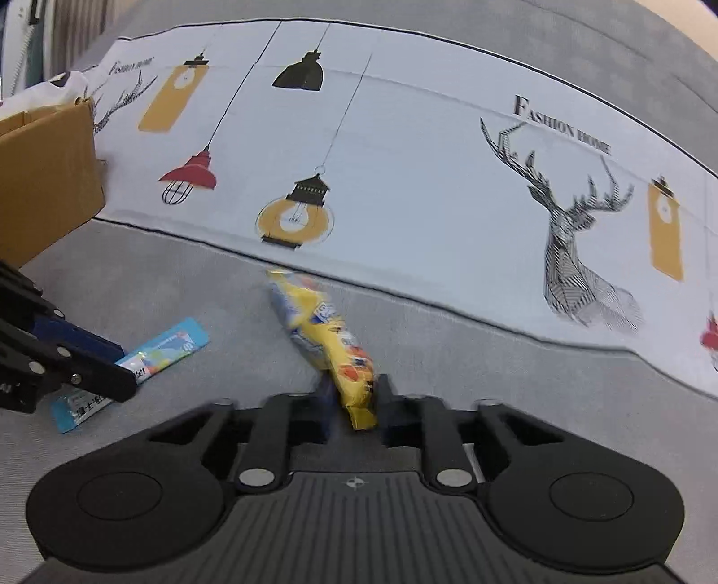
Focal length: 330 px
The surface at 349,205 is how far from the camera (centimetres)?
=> 26.0 cm
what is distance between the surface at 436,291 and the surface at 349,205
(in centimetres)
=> 9.8 cm
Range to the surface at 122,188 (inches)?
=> 11.5 in
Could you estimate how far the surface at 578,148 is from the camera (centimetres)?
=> 26.9 cm
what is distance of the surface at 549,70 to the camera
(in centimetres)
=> 27.6 cm
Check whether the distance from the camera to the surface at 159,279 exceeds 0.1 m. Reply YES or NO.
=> YES
